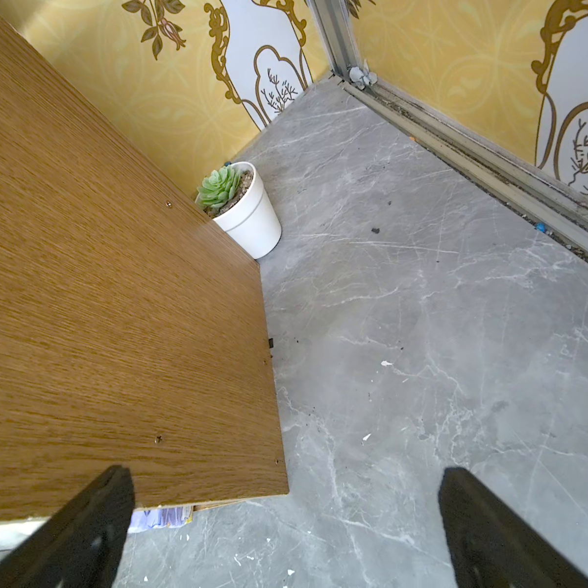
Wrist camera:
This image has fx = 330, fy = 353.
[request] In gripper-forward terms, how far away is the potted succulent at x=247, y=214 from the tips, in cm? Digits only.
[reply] 33
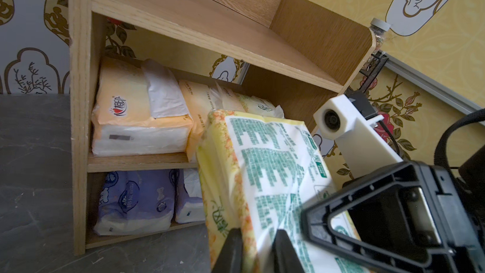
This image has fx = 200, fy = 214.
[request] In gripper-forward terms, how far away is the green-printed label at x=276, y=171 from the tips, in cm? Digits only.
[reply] 3
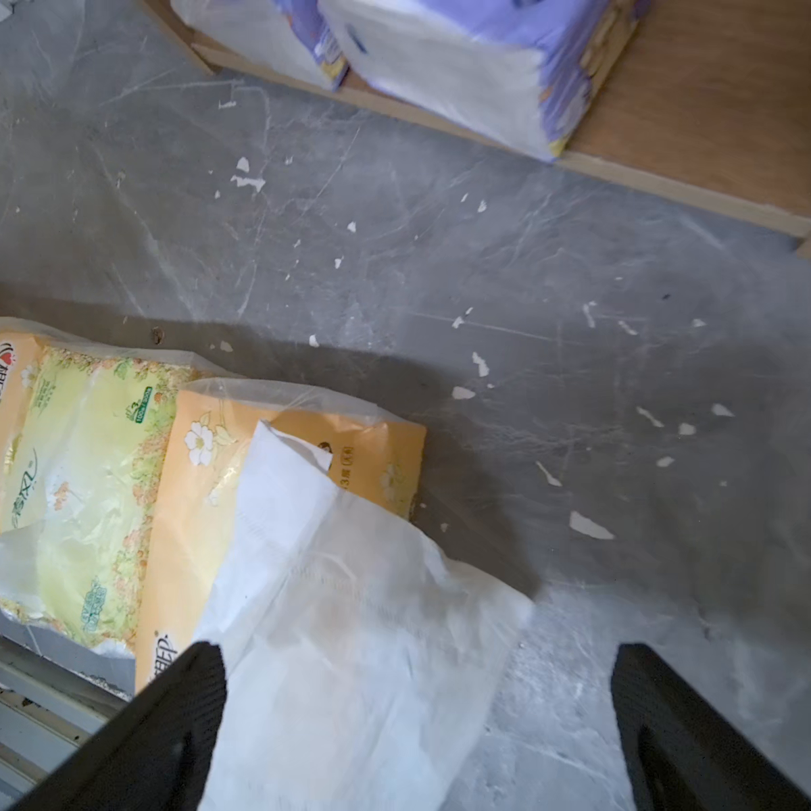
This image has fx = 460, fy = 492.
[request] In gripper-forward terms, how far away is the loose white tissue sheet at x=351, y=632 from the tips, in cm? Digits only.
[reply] 4
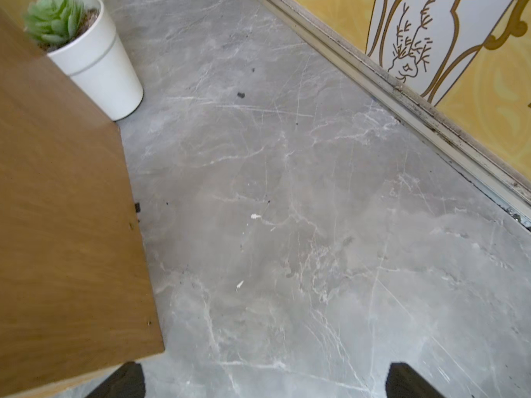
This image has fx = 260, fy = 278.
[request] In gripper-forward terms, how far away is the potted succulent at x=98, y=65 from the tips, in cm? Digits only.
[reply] 25
